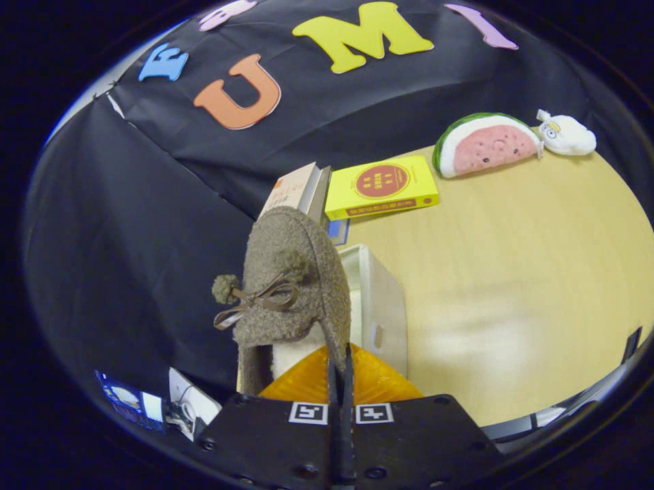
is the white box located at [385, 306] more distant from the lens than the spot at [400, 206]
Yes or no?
no

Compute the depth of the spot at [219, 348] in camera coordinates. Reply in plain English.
The distance between the lens and the spot at [219, 348] is 849 mm.

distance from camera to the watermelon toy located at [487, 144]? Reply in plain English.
The watermelon toy located at [487, 144] has a depth from the camera of 337 mm.

